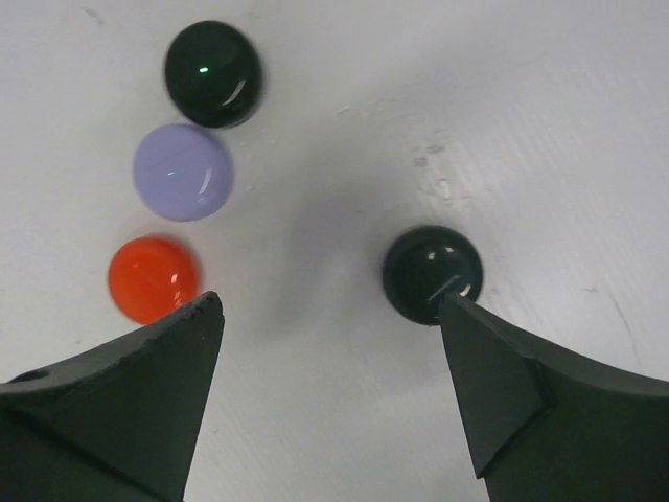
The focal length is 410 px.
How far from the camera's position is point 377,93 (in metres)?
0.202

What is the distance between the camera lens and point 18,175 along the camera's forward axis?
233mm

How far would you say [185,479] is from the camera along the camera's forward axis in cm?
11.5

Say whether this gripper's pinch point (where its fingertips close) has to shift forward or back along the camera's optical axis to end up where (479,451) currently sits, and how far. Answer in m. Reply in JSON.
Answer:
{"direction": "back", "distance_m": 0.037}

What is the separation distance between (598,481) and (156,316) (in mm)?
205

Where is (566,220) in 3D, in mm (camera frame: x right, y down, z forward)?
(113, -17, 199)

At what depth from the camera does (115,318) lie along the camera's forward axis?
0.239 m

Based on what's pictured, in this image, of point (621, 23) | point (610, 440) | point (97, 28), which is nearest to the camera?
point (610, 440)

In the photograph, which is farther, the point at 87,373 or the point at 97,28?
the point at 97,28

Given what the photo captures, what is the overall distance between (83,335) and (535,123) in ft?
0.909

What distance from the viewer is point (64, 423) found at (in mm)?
63

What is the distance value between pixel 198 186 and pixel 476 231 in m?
0.141

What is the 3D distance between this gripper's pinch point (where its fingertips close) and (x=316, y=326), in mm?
78

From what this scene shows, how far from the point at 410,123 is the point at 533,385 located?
150mm

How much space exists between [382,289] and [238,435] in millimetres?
123

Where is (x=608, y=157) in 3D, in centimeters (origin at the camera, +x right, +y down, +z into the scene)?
(13.0, -4.6, 19.2)

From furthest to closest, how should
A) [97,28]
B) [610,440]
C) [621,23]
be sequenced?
[97,28] → [621,23] → [610,440]

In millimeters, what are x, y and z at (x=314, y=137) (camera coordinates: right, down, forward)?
(-11, -60, 209)

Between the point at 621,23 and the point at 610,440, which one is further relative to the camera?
the point at 621,23

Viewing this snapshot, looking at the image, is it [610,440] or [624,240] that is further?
[624,240]

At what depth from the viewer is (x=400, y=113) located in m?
0.202

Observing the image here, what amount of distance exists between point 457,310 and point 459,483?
0.486ft

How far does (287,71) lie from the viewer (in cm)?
20.5

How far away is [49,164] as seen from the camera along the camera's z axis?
0.230 m

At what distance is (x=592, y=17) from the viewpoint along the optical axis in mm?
185

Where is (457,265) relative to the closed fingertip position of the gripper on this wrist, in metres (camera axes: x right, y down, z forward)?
(0.058, -0.012, 0.042)

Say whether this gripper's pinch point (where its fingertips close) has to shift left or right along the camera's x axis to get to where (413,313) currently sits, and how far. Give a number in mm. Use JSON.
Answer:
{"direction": "right", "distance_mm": 39}
